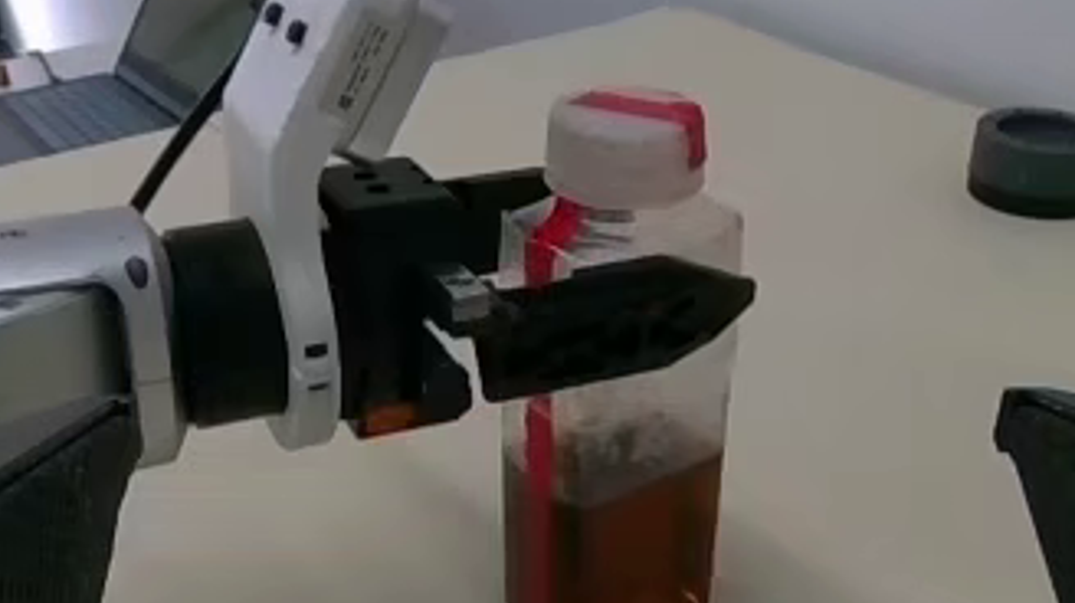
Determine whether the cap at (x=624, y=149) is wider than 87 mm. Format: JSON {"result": false}
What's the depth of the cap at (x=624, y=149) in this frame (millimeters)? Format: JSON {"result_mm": 297}
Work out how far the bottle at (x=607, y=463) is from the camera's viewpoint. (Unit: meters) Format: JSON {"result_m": 0.326}
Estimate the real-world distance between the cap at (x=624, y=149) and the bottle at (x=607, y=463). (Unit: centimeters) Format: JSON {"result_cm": 8.1}
